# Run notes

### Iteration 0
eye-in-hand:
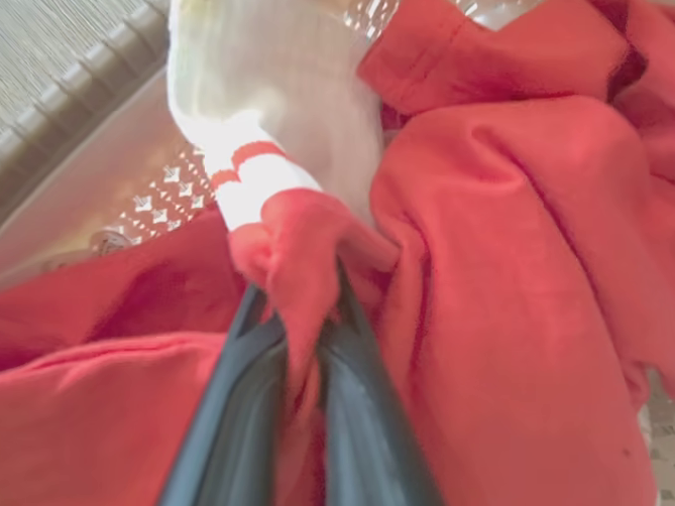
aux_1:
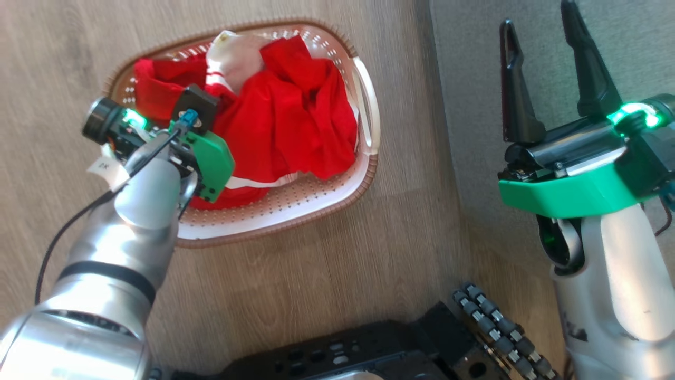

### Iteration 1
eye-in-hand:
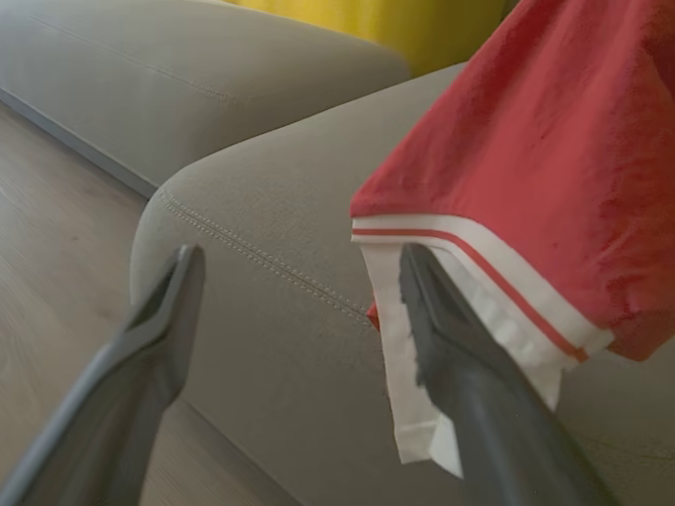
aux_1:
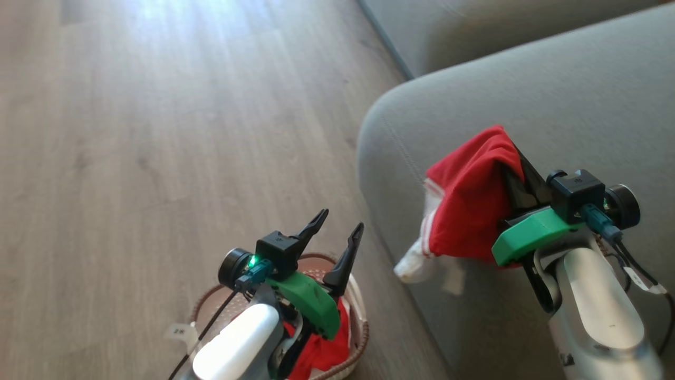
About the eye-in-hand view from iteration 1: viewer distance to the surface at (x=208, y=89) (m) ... 0.798
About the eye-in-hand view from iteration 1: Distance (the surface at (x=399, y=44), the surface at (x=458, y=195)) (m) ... 0.999
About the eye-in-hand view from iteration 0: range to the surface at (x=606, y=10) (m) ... 0.157
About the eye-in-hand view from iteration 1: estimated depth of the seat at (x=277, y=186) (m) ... 0.506
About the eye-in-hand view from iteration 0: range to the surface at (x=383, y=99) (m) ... 0.149
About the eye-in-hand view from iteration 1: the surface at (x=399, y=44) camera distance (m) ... 1.126
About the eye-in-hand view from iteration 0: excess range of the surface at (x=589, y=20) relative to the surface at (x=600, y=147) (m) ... 0.026
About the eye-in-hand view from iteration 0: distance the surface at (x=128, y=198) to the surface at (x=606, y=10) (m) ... 0.162
